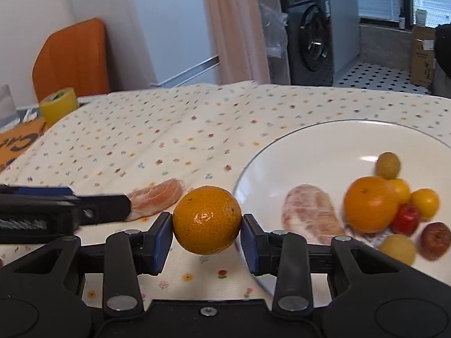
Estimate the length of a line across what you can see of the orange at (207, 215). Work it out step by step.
True size ~ 3.3 cm
Edge pixels: (207, 185), (207, 254)
Size in the image = 254 - 185 = 69 px
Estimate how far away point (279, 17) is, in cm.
129.1
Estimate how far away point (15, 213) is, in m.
0.112
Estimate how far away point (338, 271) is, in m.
0.074
